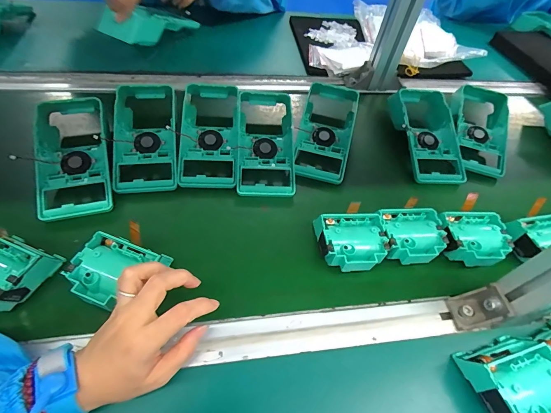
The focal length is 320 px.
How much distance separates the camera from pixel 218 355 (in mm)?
315

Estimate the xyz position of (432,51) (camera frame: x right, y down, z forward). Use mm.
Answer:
(334, -330, 689)

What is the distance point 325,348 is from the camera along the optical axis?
328mm

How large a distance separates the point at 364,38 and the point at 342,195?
44.6 centimetres

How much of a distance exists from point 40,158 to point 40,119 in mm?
56

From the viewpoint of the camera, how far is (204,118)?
1.785ft

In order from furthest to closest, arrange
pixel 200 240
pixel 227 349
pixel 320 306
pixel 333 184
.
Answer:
pixel 333 184
pixel 200 240
pixel 320 306
pixel 227 349

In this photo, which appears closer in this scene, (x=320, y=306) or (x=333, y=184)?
(x=320, y=306)

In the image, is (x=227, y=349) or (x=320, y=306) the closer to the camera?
(x=227, y=349)

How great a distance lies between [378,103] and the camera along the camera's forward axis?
64.3 centimetres

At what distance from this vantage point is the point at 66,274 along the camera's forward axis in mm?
309

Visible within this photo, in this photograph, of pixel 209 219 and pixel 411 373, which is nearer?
pixel 411 373

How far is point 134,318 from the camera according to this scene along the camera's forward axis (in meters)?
0.25

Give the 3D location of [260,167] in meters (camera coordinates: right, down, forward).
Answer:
(-0.022, -0.056, 0.461)

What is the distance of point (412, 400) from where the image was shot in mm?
306

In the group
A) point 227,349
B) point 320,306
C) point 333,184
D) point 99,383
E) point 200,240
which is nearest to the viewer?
point 99,383

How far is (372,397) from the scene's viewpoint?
305 millimetres

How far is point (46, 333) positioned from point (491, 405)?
0.42 metres

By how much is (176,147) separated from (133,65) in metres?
0.32

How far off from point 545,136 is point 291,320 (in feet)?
2.00

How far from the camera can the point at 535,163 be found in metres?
0.56

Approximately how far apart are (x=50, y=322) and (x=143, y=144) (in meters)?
0.24

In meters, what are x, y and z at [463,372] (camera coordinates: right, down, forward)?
(0.184, 0.163, 0.318)
